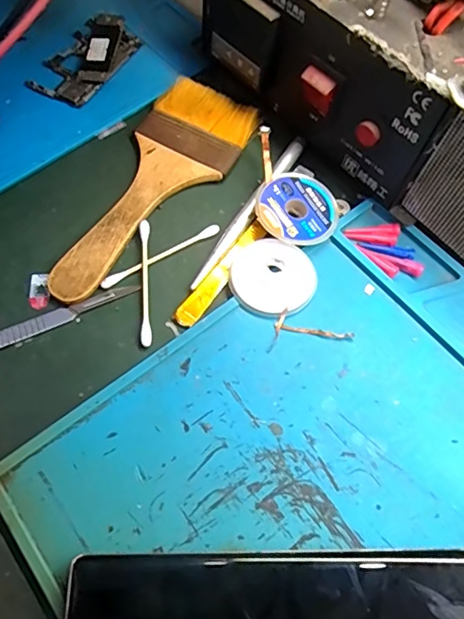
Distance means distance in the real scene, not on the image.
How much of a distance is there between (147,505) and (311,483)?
0.234ft

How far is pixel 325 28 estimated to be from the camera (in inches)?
9.34

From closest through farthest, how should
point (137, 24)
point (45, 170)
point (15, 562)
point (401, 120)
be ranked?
1. point (15, 562)
2. point (401, 120)
3. point (45, 170)
4. point (137, 24)

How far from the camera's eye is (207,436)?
0.756 ft

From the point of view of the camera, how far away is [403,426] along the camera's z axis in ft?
0.785

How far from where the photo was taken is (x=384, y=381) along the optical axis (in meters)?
0.247

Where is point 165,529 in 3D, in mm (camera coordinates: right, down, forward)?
(-28, 92, 213)

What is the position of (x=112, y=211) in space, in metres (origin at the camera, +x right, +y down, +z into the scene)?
(-0.066, -0.054, 0.274)

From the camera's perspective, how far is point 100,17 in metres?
0.334

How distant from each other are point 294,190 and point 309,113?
1.79 inches

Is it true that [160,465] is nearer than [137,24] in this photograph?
Yes

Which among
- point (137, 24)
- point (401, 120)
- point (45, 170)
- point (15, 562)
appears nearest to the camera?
point (15, 562)

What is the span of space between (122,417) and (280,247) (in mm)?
117

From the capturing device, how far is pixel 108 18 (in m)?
0.334

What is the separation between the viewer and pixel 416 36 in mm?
227

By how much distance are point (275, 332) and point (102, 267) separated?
0.096 meters

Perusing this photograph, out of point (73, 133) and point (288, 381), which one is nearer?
point (288, 381)

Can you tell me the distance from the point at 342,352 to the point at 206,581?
11.8cm

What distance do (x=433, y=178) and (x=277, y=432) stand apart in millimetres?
147

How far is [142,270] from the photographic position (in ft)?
0.867

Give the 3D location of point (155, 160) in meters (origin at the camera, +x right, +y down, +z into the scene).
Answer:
(-0.045, -0.088, 0.292)

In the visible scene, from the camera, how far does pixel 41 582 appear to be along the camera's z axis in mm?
201

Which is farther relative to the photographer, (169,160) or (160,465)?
(169,160)
